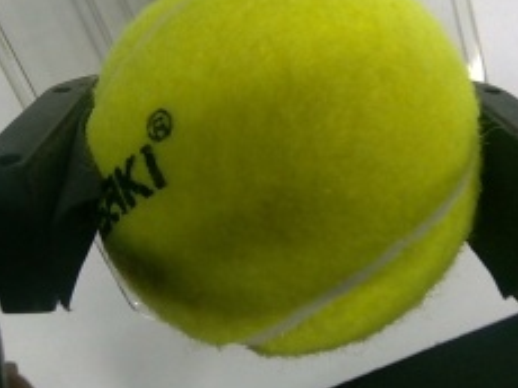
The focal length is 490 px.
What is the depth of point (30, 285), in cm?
7.7
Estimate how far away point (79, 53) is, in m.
0.172
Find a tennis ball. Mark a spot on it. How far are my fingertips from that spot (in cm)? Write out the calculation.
Where the fingertips would meet: at (271, 119), depth ≈ 10.8 cm
Tennis ball: at (280, 129), depth ≈ 6.4 cm
Forward = object depth - fingertip depth = 6.4 - 10.8 = -4.4 cm
Right of the fingertips ≈ -0.1 cm
Down from the fingertips ≈ 0.3 cm
Distance = sqrt(forward^2 + right^2 + down^2) = sqrt((-4.4)^2 + (-0.1)^2 + 0.3^2) = 4.4 cm
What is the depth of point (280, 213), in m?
0.065
